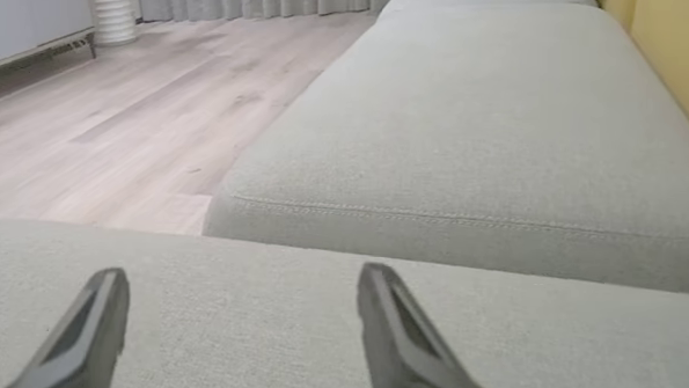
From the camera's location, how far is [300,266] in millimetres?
448

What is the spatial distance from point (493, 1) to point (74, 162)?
1271 mm

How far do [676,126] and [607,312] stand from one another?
46.7 centimetres

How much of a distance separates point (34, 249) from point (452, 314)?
0.370 m

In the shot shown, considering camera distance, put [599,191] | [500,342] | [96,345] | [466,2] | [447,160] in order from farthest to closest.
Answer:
[466,2]
[447,160]
[599,191]
[500,342]
[96,345]

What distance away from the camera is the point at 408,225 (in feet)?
1.995

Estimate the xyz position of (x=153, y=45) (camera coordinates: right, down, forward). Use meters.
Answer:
(-1.119, -0.877, 3.274)

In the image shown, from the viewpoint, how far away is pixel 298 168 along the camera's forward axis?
67.8 cm

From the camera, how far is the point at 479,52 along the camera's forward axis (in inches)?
41.44

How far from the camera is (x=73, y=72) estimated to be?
2793 millimetres

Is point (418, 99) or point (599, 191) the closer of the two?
point (599, 191)

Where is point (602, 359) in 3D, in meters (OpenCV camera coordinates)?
(0.142, 0.093, 0.340)

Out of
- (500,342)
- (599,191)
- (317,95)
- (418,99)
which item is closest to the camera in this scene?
(500,342)

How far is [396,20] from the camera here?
143.3 centimetres

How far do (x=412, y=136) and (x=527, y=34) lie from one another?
0.586m

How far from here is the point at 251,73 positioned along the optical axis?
8.388ft

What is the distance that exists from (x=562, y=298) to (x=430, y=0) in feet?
4.696

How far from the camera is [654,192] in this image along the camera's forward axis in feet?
1.986

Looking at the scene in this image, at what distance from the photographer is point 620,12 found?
60.95 inches

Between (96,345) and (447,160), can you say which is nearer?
(96,345)

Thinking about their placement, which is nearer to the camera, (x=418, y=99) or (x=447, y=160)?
(x=447, y=160)

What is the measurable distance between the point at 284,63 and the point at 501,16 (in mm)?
1491

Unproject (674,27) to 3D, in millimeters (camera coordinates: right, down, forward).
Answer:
(530, -270, 1056)
